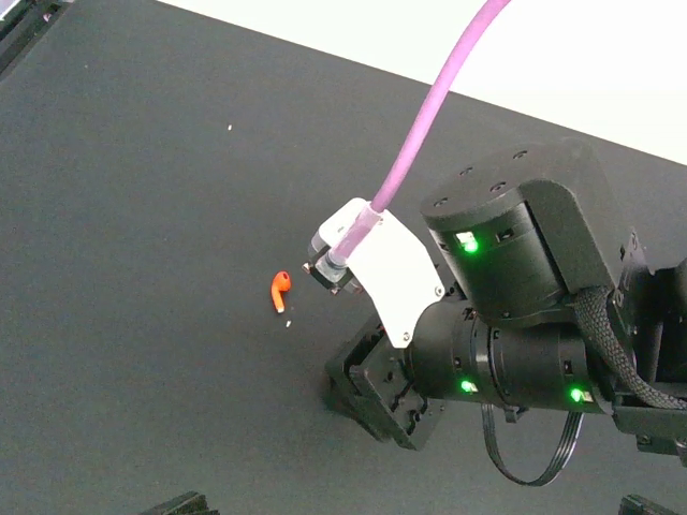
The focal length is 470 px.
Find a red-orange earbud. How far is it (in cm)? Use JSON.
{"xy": [281, 279], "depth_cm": 37.8}
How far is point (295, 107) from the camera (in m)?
0.521
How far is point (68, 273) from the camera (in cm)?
33.1
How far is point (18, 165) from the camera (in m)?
0.365
